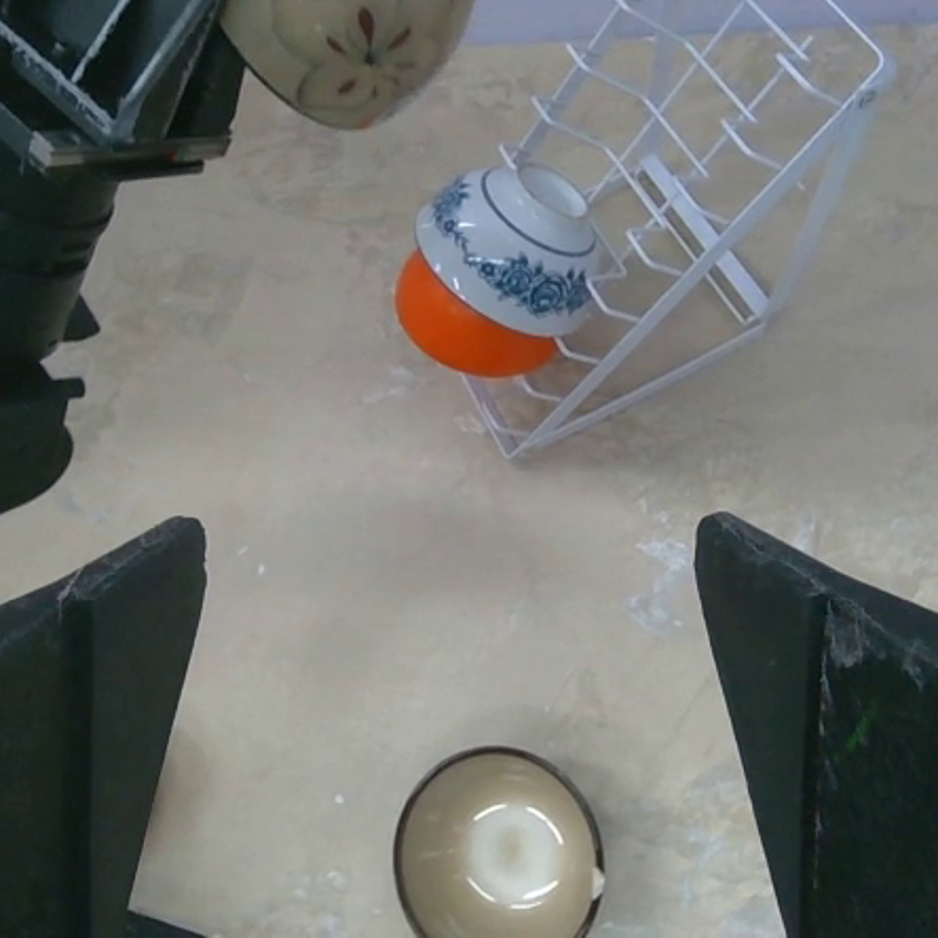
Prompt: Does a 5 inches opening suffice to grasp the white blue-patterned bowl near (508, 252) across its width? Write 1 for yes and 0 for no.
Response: 1

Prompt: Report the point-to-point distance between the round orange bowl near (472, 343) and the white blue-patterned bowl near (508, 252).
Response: Going straight from the round orange bowl near (472, 343) to the white blue-patterned bowl near (508, 252) covers 2 inches.

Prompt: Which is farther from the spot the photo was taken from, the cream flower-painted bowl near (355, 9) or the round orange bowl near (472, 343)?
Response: Looking at the cream flower-painted bowl near (355, 9) and the round orange bowl near (472, 343), the one further back is the round orange bowl.

